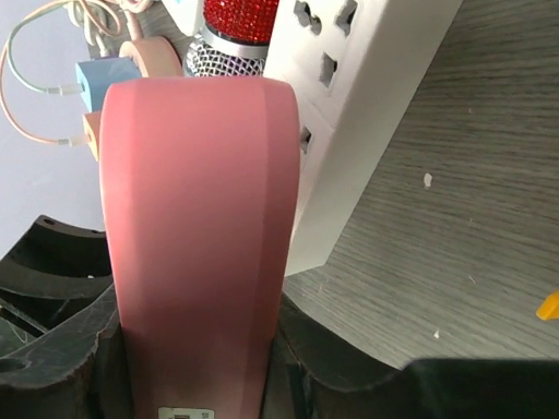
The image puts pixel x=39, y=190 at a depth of 69.8 cm.
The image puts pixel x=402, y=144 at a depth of 18.6 cm.
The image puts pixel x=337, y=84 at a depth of 16.1 cm.
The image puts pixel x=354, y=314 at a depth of 23.9 cm.
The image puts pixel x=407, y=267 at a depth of 19.9 cm.
